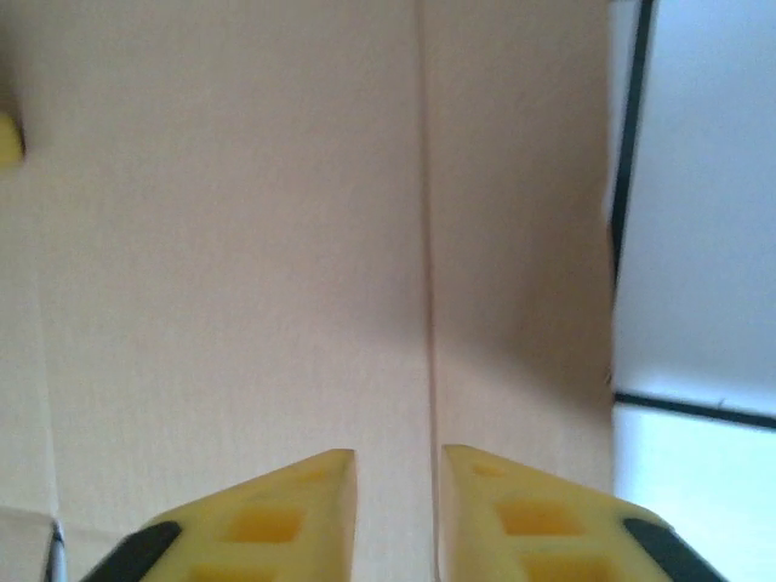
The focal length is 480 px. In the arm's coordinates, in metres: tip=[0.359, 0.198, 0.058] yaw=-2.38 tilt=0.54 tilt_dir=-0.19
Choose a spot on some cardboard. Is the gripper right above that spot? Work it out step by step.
Cardboard: pixel (243, 243)
Going straight down, the gripper lands at: (451, 410)
Gap right in the picture ≈ -0.067 m
Gap up in the picture ≈ 0.051 m
Picture right, in the arm's axes = (cos(yaw), sin(yaw)) = (cos(-2.38), sin(-2.38)) = (-0.724, -0.690)
Picture up, in the arm's axes = (-sin(yaw), cos(yaw)) = (0.690, -0.724)
Move = gap right × picture right + gap up × picture up = -0.067 × (-0.724, -0.690) + 0.051 × (0.690, -0.724) = (0.084, 0.009) m
New position = tip + move = (0.359, 0.198) + (0.084, 0.009) = (0.443, 0.207) m
Distance to move = √(0.084² + 0.009²) = 0.084 m
Lined up (within 0.02 m)? 0.084 ≥ 0.02, so no
